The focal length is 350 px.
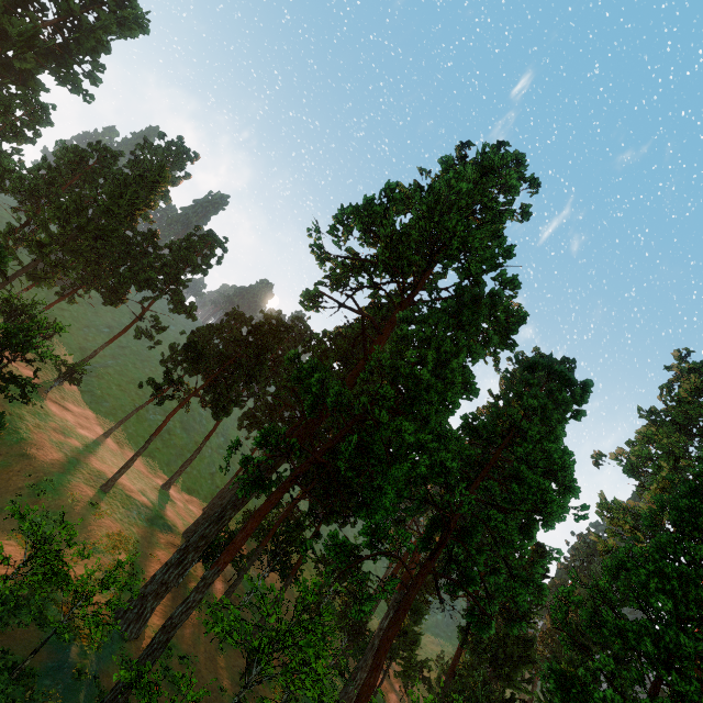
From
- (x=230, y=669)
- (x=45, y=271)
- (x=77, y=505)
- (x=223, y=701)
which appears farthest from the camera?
(x=45, y=271)

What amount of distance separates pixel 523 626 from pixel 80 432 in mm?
45321

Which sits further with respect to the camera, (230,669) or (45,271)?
(45,271)

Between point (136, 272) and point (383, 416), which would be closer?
point (383, 416)

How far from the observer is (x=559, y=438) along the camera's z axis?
21078 mm

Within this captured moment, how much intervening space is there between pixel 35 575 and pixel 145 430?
44.3 m

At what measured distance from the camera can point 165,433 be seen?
193ft

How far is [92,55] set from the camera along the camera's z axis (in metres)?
64.0

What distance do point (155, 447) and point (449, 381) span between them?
5126 cm

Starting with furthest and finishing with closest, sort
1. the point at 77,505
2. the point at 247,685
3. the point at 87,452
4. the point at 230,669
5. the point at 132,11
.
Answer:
1. the point at 132,11
2. the point at 87,452
3. the point at 77,505
4. the point at 230,669
5. the point at 247,685

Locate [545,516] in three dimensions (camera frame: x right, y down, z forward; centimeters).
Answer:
(1095, 934, 1986)

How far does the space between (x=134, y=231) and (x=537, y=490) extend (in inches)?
2401

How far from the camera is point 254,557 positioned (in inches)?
1206

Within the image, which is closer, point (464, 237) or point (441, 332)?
point (441, 332)

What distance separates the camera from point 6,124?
49.7m

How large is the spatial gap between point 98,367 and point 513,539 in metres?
66.6

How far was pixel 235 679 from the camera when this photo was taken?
81.6 feet

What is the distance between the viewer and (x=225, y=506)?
24.3m

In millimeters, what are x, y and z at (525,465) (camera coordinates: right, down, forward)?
(10378, 6777, 20953)

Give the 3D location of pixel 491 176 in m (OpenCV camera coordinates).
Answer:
(12.49, -15.62, 31.34)

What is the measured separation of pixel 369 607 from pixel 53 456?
31.4 m

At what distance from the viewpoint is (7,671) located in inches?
562

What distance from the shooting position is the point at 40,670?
50.2 feet
